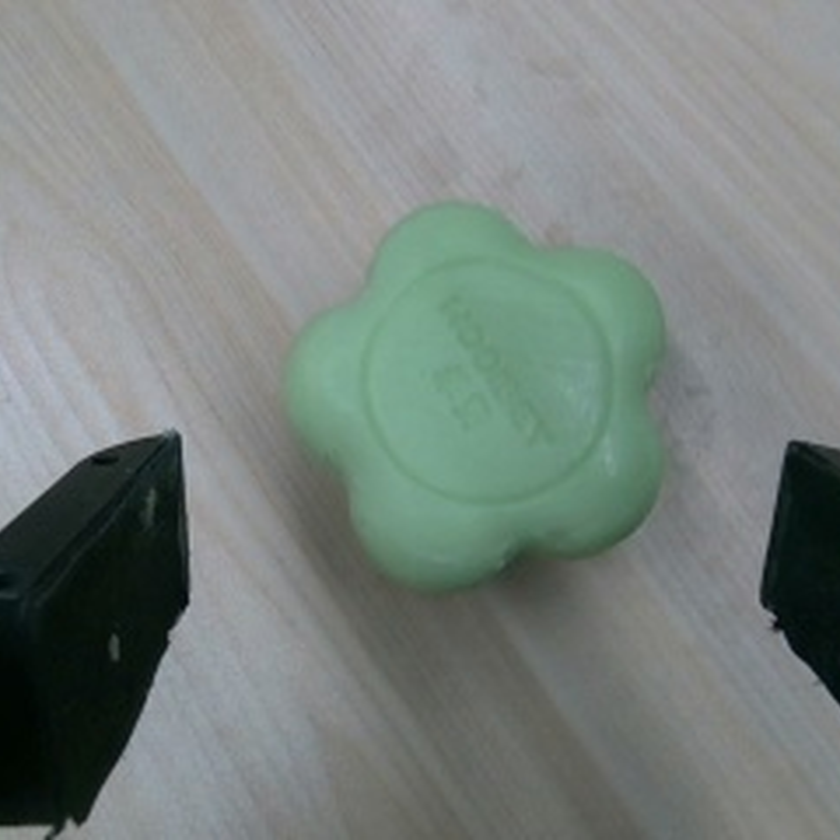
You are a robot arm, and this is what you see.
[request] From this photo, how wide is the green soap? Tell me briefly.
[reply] My estimate is 5.7 cm.
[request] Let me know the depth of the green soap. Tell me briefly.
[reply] 11.9 cm, roughly.
